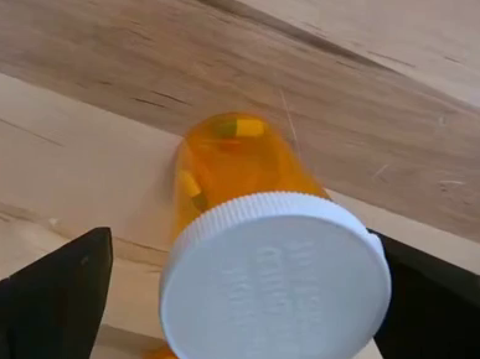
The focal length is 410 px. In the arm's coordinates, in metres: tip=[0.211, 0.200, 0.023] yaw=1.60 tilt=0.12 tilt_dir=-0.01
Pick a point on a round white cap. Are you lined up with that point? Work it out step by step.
Round white cap: pixel (274, 285)
Where the gripper would land: (236, 242)
Offset right in the image ≈ 0.003 m
Offset up in the image ≈ 0.014 m (measured parallel to the ground, though from here the point appears below the landing spot)
Image right, in the arm's axes = (cos(yaw), sin(yaw)) = (cos(1.60), sin(1.60)) = (-0.029, 1.000)
Image up, in the arm's axes = (-sin(yaw), cos(yaw)) = (-1.000, -0.029)
Move = offset right * image right + offset up * image up = 0.003 * (-0.029, 1.000) + 0.014 * (-1.000, -0.029) = (-0.014, 0.003) m
New position = tip + move = (0.211, 0.200) + (-0.014, 0.003) = (0.197, 0.203) m
Length of the move = sqrt((-0.014)^2 + 0.003^2) = 0.014 m
Lined up (within 0.02 m)? 0.014 < 0.02, so yes
